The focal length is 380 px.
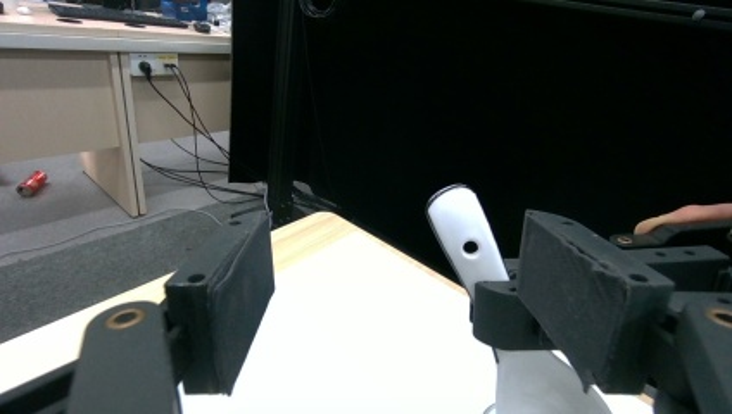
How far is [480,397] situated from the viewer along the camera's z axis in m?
0.351

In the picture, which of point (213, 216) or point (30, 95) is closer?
point (30, 95)

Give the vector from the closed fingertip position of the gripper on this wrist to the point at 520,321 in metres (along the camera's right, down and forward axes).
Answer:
(0.041, 0.030, 0.009)

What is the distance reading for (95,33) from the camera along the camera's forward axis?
1214mm

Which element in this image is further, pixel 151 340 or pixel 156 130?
pixel 156 130

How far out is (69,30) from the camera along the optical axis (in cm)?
117.1

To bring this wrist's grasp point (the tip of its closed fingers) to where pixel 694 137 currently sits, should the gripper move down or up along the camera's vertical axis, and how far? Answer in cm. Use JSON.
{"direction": "up", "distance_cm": 16.6}

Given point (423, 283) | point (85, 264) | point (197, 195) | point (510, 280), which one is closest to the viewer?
point (510, 280)

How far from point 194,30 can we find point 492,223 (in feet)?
4.638

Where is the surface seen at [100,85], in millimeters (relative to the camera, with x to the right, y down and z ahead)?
(-927, -430, 1303)

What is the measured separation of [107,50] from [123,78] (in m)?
0.098

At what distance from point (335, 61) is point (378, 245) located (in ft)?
3.276

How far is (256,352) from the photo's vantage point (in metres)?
0.351

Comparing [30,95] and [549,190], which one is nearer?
[549,190]

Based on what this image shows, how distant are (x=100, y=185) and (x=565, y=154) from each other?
76.13 inches

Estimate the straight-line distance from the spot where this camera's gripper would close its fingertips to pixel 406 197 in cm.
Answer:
125.0

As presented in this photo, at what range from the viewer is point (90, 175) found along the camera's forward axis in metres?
1.798

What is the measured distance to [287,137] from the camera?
1504 mm

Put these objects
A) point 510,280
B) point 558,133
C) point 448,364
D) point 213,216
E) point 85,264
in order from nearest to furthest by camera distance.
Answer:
point 510,280
point 448,364
point 558,133
point 85,264
point 213,216

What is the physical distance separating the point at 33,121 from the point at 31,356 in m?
1.246

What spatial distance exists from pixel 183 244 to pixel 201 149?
33.84 inches

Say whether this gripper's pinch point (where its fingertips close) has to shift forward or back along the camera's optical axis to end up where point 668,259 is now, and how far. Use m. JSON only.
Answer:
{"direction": "forward", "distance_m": 0.023}

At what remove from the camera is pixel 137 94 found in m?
1.390

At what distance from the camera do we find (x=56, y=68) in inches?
46.59

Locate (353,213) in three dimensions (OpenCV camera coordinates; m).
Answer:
(-0.048, 0.022, 1.538)

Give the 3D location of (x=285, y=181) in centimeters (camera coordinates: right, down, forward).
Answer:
(-33.8, -11.0, 160.2)

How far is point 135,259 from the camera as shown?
1.390 meters
